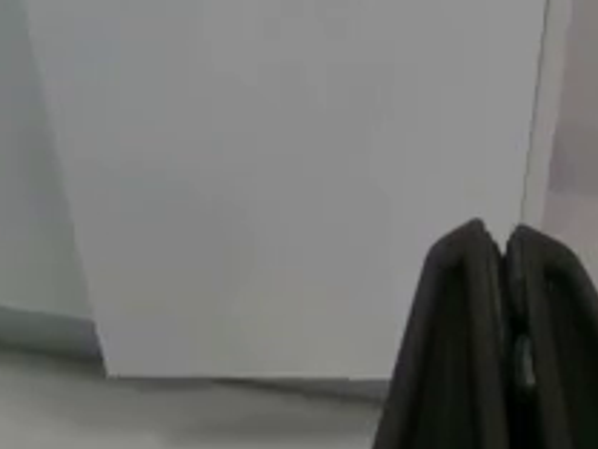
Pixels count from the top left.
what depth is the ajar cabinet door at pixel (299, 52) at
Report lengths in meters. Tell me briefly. About 0.77 metres.
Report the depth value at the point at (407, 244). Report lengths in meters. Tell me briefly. 0.84 metres.
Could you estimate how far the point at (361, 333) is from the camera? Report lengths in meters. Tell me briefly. 0.92 metres or so.
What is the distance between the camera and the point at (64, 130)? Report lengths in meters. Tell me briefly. Roughly 0.89 metres from the viewpoint.
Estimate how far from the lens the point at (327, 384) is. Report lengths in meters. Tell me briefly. 1.03 metres or so.
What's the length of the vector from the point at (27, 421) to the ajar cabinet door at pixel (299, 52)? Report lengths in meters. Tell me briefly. Somewhere around 0.52 metres.
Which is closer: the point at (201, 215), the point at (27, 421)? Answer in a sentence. The point at (201, 215) is closer to the camera.
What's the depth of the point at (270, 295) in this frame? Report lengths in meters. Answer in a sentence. It's 0.93 metres away.
